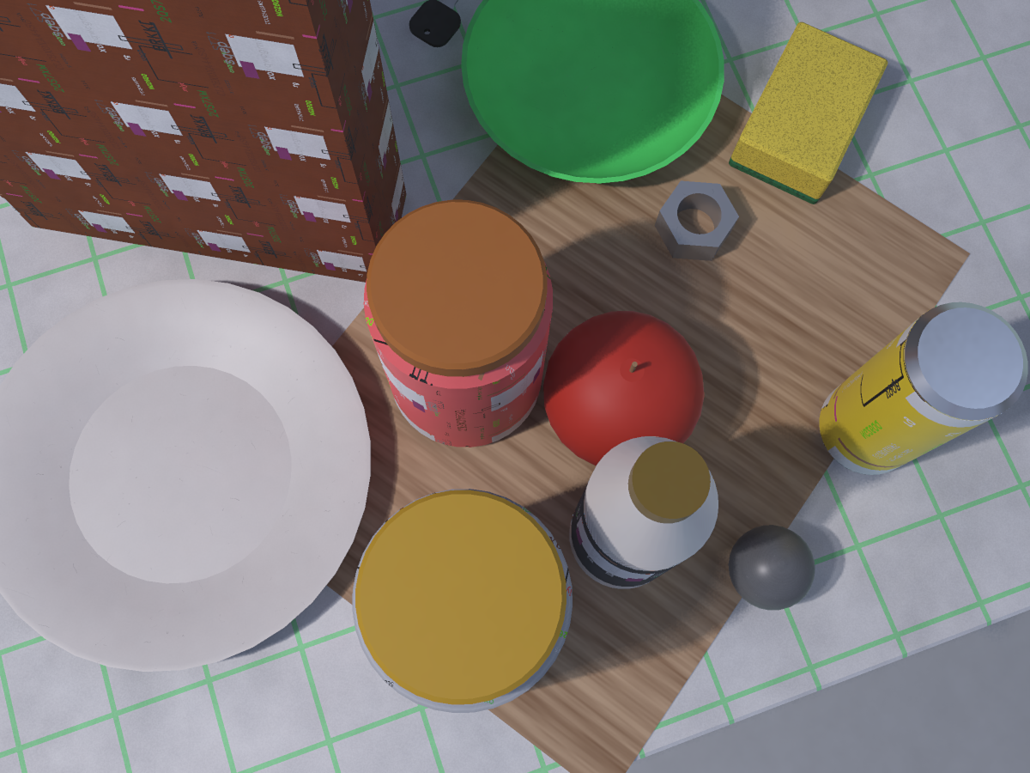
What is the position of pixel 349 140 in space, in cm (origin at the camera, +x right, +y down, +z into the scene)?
(-6.9, -10.3, 44.2)

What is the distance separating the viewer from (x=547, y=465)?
57.1 centimetres

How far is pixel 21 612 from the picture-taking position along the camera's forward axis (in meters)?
0.53

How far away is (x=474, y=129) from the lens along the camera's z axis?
2.050 feet

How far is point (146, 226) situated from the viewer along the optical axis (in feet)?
1.87

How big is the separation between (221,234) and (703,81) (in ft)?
0.94

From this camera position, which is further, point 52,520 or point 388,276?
point 52,520

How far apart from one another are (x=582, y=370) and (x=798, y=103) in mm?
214

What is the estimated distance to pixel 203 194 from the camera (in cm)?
51.4

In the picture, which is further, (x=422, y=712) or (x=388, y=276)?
(x=422, y=712)

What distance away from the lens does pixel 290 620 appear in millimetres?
527

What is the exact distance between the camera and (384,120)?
1.667 ft

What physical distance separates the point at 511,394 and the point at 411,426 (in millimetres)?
103

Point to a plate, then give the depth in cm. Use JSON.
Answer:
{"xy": [176, 474], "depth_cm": 56.2}

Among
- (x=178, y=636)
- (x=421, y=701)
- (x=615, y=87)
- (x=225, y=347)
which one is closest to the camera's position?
(x=421, y=701)

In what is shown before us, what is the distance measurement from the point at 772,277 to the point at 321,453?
27.1 cm

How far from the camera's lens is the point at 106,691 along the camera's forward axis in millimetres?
538

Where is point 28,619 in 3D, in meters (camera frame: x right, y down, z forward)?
(-0.242, 0.116, 0.525)

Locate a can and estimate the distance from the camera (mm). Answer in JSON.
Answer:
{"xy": [924, 388], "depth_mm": 448}
